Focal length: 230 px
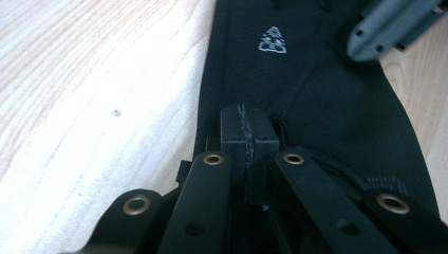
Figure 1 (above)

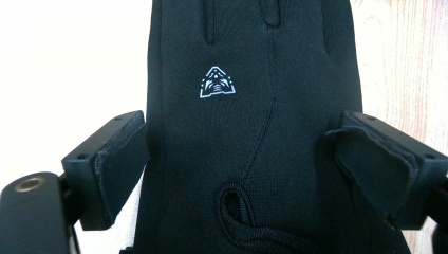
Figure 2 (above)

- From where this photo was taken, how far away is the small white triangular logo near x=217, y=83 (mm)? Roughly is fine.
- Around 104mm.
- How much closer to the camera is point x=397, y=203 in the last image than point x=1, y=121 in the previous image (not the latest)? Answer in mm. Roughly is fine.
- 43mm.
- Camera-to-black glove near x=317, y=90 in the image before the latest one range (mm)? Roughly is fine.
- Around 127mm.
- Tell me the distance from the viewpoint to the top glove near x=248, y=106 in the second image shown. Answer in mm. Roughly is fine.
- Around 100mm.
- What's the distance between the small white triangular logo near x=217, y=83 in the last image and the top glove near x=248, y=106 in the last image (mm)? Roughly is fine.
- Around 18mm.
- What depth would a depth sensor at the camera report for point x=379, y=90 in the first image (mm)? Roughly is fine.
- Around 133mm.
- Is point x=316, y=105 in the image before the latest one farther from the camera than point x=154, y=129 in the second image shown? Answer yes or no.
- Yes.
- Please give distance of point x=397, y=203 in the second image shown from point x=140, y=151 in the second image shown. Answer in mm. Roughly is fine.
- Around 88mm.
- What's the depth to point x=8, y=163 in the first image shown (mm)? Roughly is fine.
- Around 104mm.
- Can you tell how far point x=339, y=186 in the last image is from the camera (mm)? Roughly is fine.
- Around 93mm.
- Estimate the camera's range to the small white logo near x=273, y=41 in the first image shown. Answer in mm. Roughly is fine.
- Around 132mm.
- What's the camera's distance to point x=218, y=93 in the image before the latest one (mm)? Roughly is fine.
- Around 113mm.
